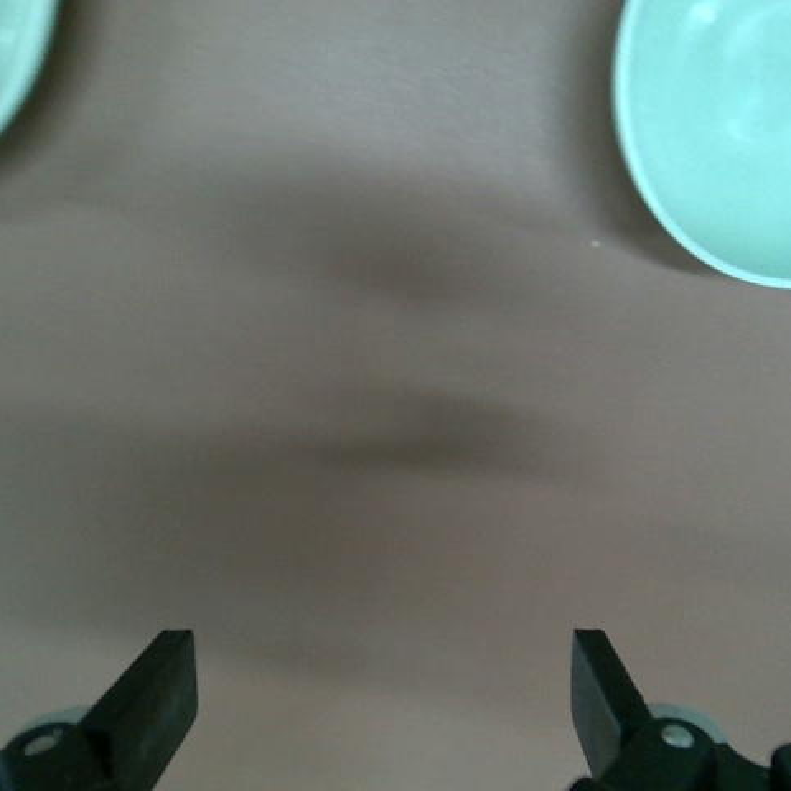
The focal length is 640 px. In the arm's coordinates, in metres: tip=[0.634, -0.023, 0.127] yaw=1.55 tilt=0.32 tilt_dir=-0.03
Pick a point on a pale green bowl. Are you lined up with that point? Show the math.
Pale green bowl: at (780, 124)
Going straight down, the gripper lands at: (401, 423)
Gap right in the picture ≈ 0.143 m
Gap up in the picture ≈ 0.120 m
Picture right, in the arm's axes = (cos(yaw), sin(yaw)) = (cos(1.55), sin(1.55)) = (0.021, 1.000)
Picture up, in the arm's axes = (-sin(yaw), cos(yaw)) = (-1.000, 0.021)
Move = gap right · picture right + gap up · picture up = 0.143 · (0.021, 1.000) + 0.120 · (-1.000, 0.021) = (-0.117, 0.146) m
Target = tip + move = (0.634, -0.023) + (-0.117, 0.146) = (0.517, 0.123) m
Distance to move = √((-0.117)² + 0.146²) = 0.187 m
Lined up (within 0.02 m)? 0.187 ≥ 0.02, so no
